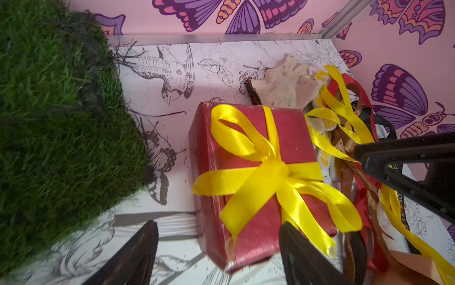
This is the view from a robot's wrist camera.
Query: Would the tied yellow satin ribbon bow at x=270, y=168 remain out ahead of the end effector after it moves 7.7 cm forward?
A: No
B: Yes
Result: A: No
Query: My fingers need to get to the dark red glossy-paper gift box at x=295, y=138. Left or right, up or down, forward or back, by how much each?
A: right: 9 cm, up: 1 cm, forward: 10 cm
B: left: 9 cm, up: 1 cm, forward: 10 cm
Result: A: right: 9 cm, up: 1 cm, forward: 10 cm
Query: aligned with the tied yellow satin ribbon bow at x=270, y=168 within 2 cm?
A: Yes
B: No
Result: B: No
